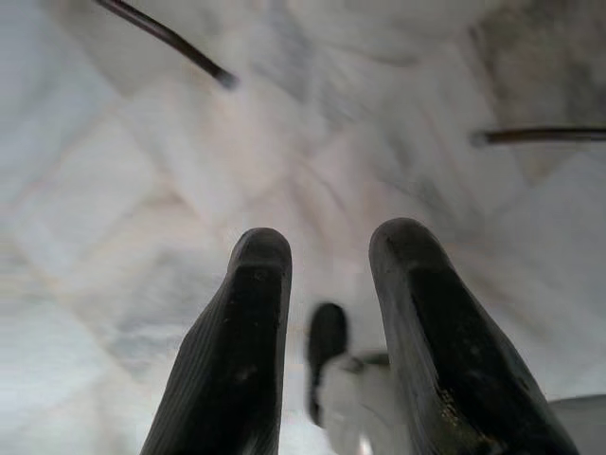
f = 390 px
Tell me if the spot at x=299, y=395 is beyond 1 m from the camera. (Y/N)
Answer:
N
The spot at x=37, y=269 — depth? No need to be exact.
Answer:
~0.61 m
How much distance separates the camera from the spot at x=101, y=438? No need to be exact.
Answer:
~0.61 m
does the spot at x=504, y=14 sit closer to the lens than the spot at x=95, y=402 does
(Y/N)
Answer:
N
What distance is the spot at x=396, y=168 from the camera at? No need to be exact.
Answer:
~0.69 m
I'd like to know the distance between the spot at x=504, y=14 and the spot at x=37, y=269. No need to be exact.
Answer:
~1.07 m
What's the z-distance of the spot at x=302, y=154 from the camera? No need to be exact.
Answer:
~0.67 m
